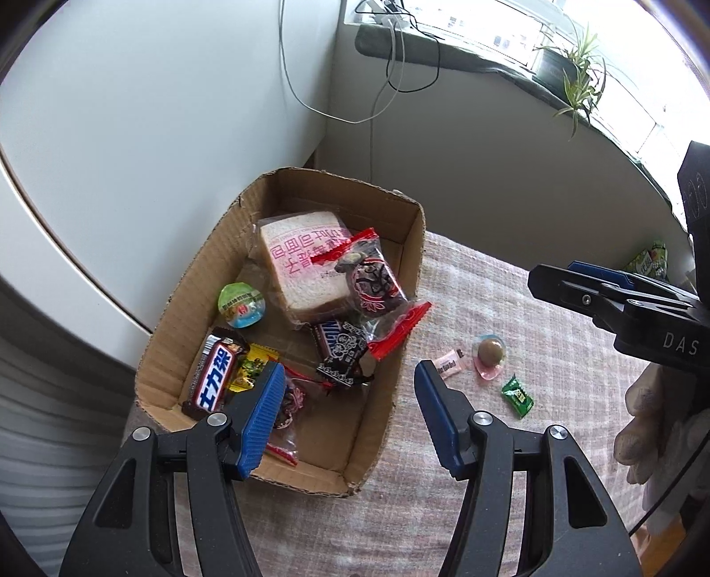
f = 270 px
I'm trying to figure out if the red-ended cake packet at pixel column 373, row 284 or the pink candy at pixel column 449, row 365 is closer to the camera. Which?
=> The red-ended cake packet.
From this vantage point, how far off is the jelly cup at pixel column 242, row 304?
=> 8.6 in.
How much distance separates the camera from the surface at column 487, row 245?
=> 31.0 in.
Say which is more distant from the camera: the green candy at pixel column 517, row 395 or the surface at column 248, row 177.
=> The surface at column 248, row 177.
Camera distance of the surface at column 545, row 182?
=> 21.2 in.
What's the z-distance of the surface at column 204, row 359 from the camera?
=> 7.5 in.
